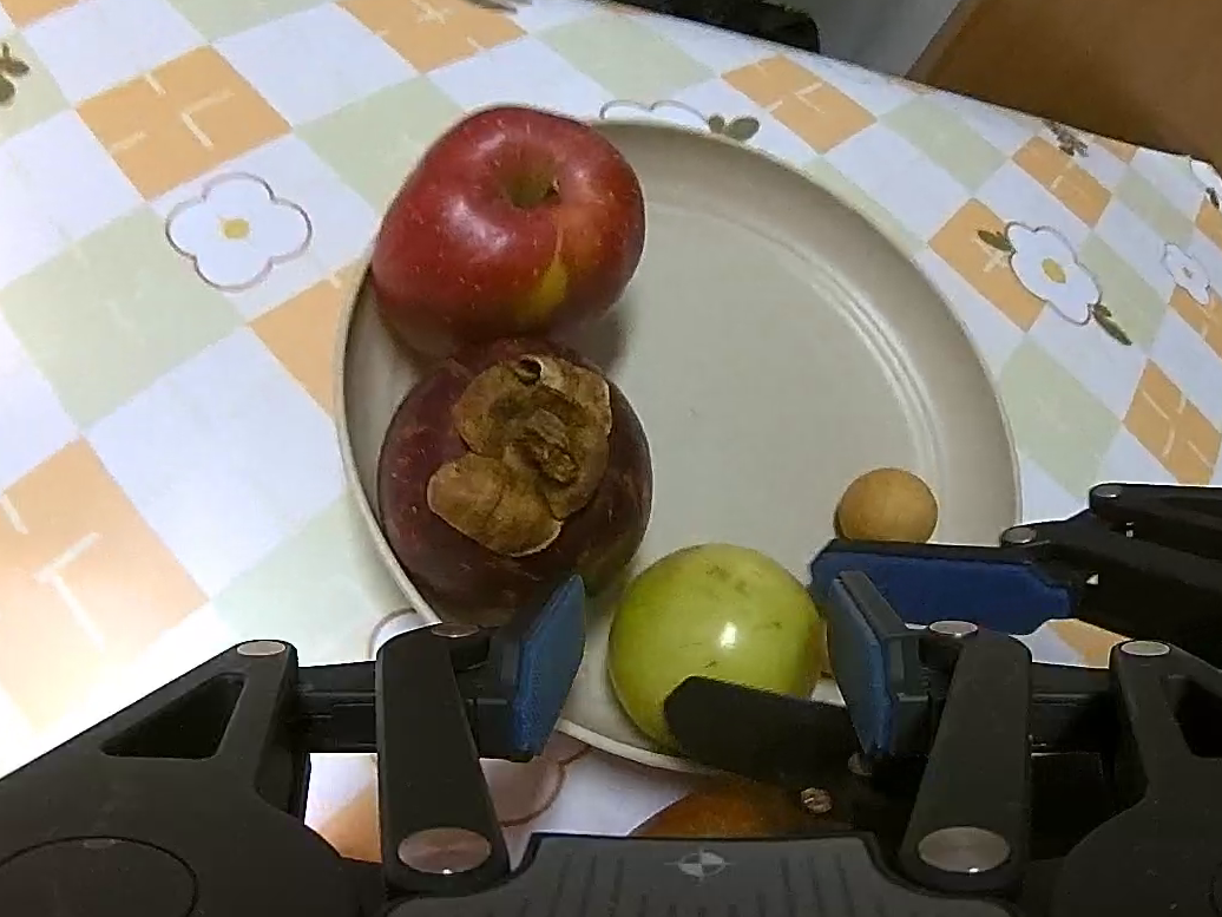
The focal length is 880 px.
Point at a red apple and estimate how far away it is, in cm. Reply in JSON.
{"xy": [506, 230], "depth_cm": 17.3}
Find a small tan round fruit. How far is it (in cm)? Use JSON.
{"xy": [887, 505], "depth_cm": 21.5}
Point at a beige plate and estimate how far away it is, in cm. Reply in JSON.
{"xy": [815, 341], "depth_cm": 25.6}
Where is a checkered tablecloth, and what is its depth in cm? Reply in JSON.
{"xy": [12, 243], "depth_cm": 17.5}
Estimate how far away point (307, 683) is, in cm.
9.5
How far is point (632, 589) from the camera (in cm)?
17.3
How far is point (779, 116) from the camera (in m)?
0.322
